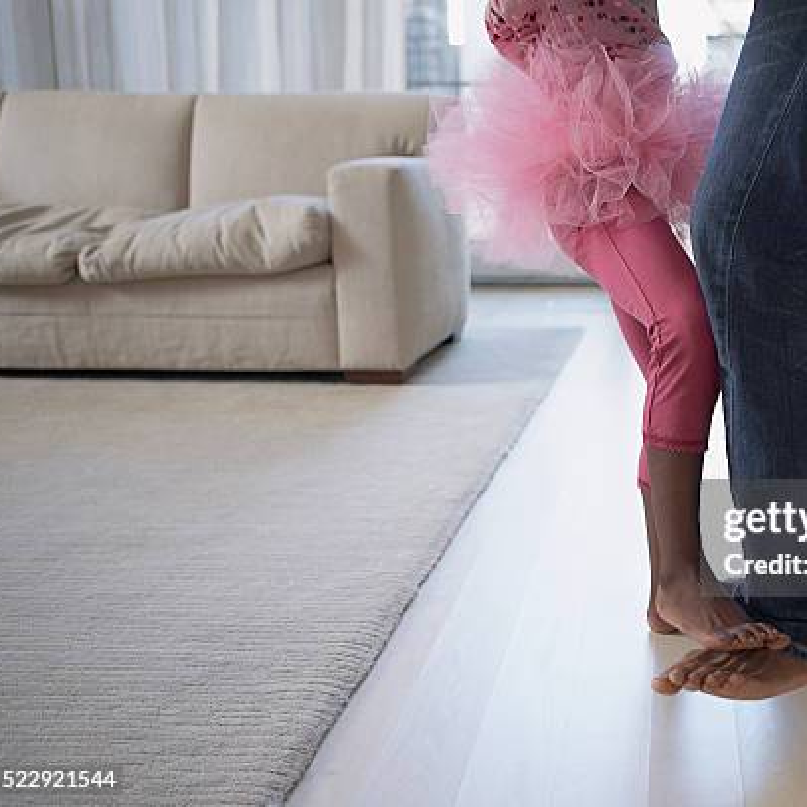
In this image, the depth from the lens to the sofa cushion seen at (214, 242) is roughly 454.8 centimeters.
